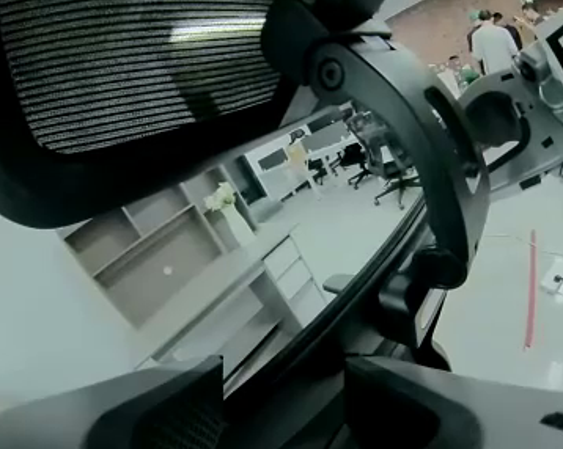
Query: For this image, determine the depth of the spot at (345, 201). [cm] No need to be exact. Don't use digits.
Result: three hundred sixteen centimetres
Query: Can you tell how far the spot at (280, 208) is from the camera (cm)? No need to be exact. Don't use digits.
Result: four hundred forty-four centimetres
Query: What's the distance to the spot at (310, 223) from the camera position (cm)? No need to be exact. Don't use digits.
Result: three hundred two centimetres
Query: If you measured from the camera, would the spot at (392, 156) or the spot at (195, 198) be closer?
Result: the spot at (195, 198)
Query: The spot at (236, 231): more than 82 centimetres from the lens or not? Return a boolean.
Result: true
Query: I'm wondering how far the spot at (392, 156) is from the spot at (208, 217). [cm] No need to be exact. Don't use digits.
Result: one hundred eighty-three centimetres
